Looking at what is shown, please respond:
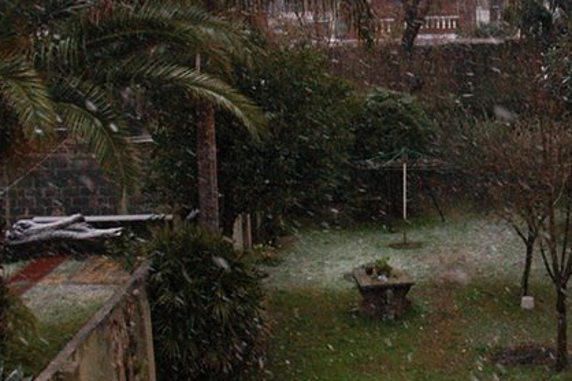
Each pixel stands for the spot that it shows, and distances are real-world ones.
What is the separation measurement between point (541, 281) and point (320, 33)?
35.0 ft

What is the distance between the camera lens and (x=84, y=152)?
1833 cm

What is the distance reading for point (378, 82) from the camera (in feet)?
79.5

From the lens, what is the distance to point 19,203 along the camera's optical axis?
18817 millimetres

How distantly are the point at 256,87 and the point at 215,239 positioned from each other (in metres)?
3.13

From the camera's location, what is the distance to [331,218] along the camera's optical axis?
2022 cm

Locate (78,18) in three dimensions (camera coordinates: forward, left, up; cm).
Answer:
(913, 194, 164)

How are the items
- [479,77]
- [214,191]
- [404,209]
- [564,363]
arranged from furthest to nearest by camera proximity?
1. [479,77]
2. [404,209]
3. [214,191]
4. [564,363]

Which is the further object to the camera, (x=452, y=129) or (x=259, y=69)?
(x=452, y=129)

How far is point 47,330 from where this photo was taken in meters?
12.3

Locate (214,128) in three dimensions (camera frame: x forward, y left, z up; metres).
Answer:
(13.83, 1.02, 0.92)

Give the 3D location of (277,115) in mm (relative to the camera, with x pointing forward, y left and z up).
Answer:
(13826, 112, 1114)

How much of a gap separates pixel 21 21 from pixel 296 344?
597 centimetres

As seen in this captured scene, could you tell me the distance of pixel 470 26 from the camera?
94.0 ft

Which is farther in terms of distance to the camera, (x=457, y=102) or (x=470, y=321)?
(x=457, y=102)

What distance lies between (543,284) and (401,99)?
690 centimetres

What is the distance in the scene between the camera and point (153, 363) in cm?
1111

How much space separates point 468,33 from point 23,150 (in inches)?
808

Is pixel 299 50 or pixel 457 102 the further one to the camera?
pixel 457 102

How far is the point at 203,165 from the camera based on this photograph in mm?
13652

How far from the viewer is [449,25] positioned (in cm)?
2765

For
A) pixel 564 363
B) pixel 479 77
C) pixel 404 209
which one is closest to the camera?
pixel 564 363

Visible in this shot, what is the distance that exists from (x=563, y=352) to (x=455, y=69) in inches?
541
